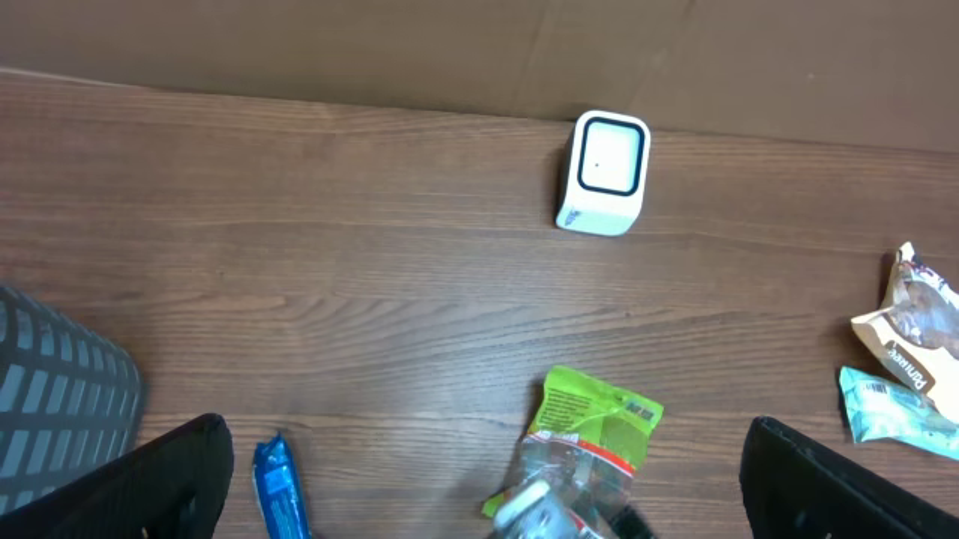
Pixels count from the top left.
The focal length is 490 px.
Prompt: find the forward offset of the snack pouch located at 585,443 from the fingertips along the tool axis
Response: It's 0.302 metres.

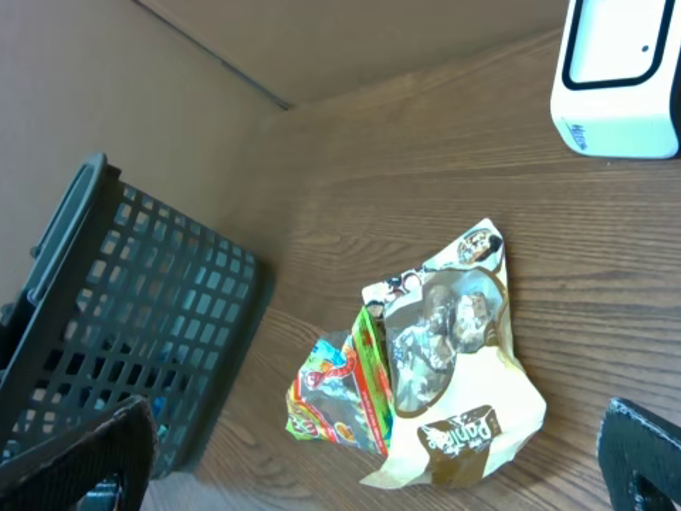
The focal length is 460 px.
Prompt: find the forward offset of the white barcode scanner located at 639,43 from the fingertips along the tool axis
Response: It's 0.274 metres.

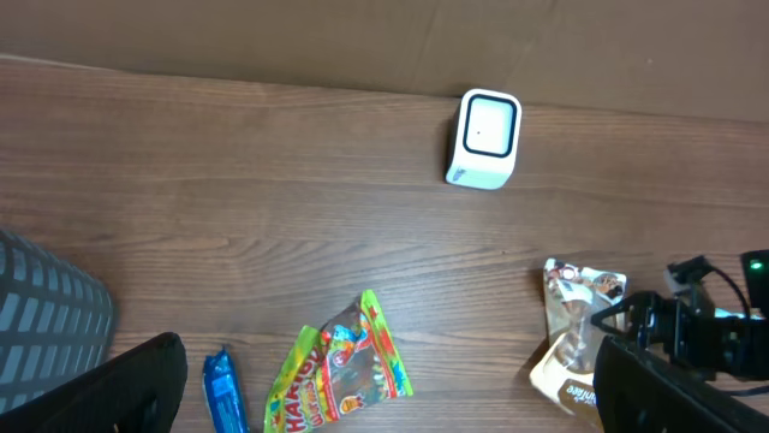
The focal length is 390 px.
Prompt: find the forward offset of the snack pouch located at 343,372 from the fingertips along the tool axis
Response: It's 0.251 metres.

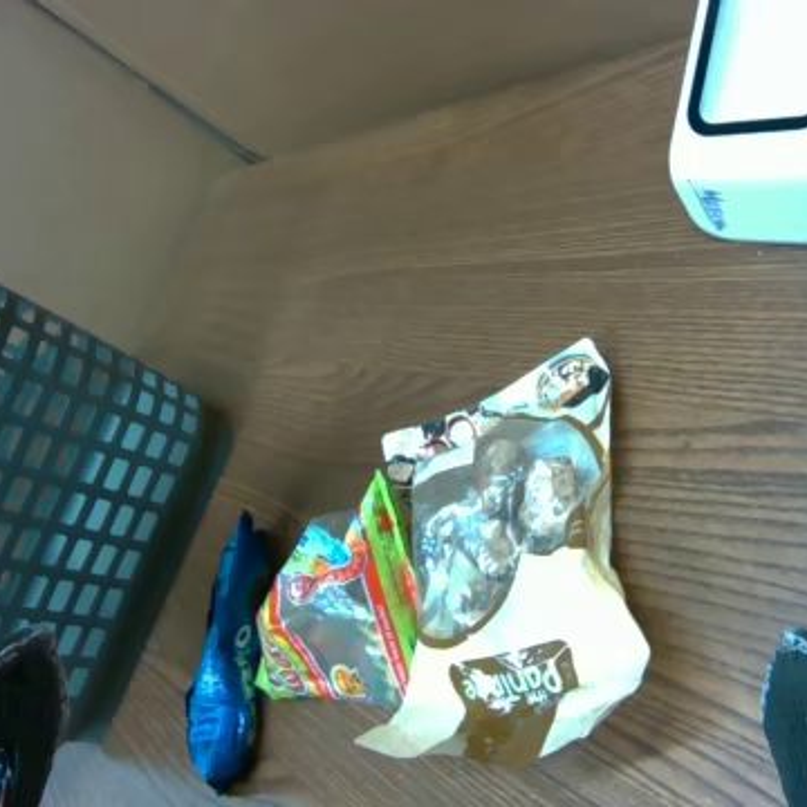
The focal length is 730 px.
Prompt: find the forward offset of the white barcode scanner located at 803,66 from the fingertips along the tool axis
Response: It's 0.277 metres.

